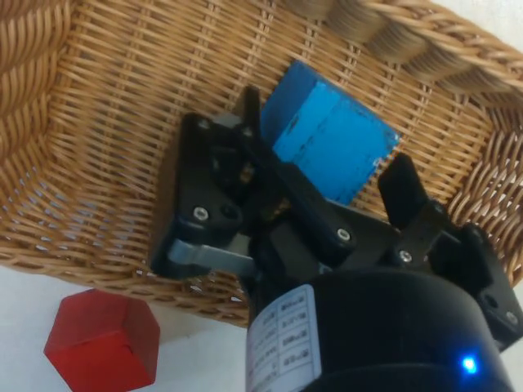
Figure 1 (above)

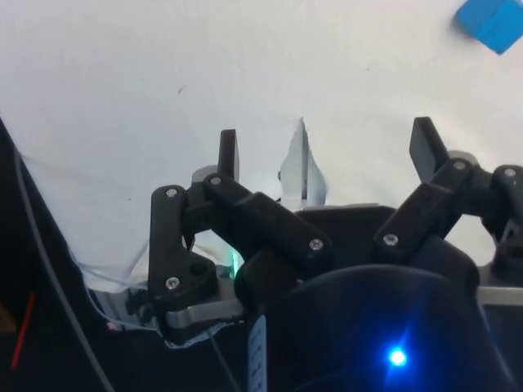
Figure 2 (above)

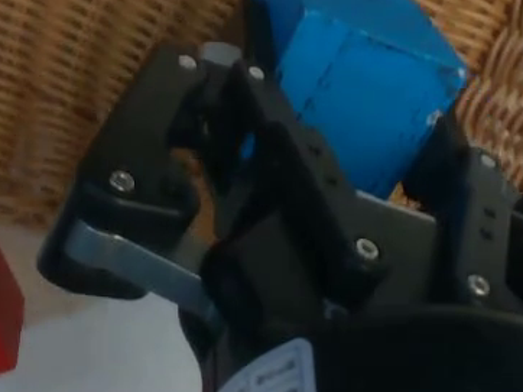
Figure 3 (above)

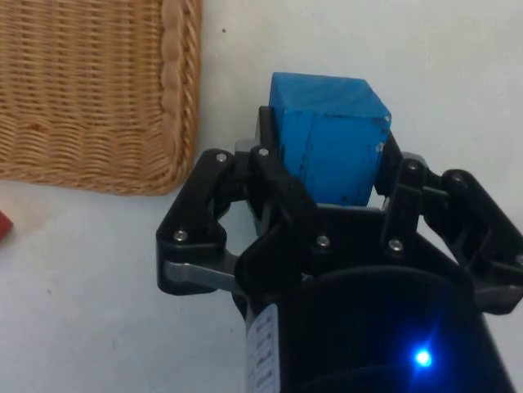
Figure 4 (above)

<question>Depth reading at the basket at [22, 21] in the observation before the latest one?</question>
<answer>326mm</answer>
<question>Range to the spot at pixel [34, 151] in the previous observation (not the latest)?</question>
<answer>325mm</answer>
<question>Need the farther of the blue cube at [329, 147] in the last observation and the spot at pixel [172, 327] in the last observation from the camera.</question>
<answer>the spot at pixel [172, 327] in the last observation</answer>
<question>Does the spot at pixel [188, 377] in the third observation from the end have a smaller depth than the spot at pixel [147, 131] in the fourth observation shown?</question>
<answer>nope</answer>
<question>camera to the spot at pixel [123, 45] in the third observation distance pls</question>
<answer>337mm</answer>
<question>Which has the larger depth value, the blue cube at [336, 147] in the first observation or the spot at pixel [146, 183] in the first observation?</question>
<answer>the spot at pixel [146, 183] in the first observation</answer>
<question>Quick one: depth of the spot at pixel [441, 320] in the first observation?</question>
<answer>112mm</answer>
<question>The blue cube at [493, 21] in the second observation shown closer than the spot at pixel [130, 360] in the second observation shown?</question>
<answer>yep</answer>
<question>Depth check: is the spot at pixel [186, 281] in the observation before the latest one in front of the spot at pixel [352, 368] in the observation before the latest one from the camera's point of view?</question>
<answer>nope</answer>
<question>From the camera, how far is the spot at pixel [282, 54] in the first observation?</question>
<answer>258mm</answer>
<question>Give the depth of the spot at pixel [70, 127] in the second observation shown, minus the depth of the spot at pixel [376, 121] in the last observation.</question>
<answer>435mm</answer>
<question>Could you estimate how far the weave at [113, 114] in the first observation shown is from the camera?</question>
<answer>264mm</answer>
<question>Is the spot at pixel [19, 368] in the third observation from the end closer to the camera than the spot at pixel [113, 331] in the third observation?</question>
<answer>nope</answer>
